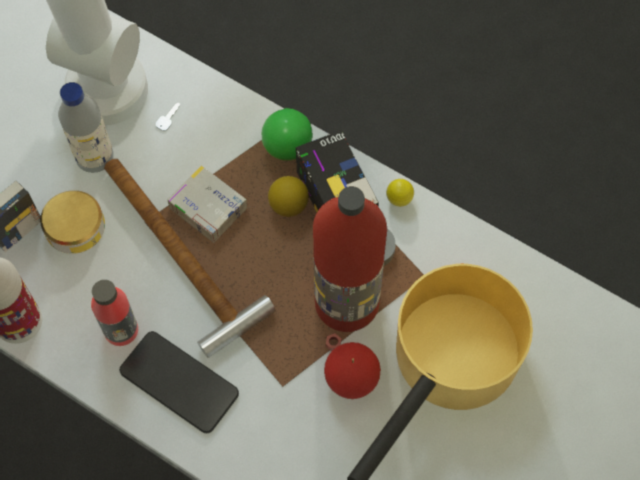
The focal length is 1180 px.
> Guess how far the ball at (285, 133) is from the lens.
1.64 metres.
> Guess how far the can at (72, 221) is from the lens.
1.62 metres.
> Guess how far pixel (132, 45) is from the lens.
1.64 metres.
> Guess how far the bottle at (348, 260) is from the lens.
1.38 metres.
> Guess how far pixel (118, 394) is from the lens.
1.55 metres.
